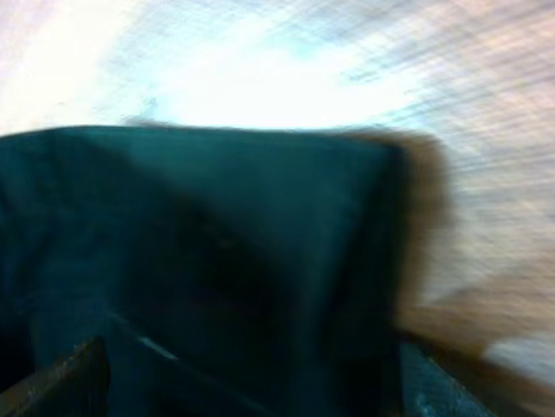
Q: How far forward is the black fabric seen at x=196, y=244, measured from the fingertips along where the gripper points (inches)?
A: ~2.3 inches.
Q: In which lateral direction, left or right, does the black fabric sit relative to the gripper?
A: Left.
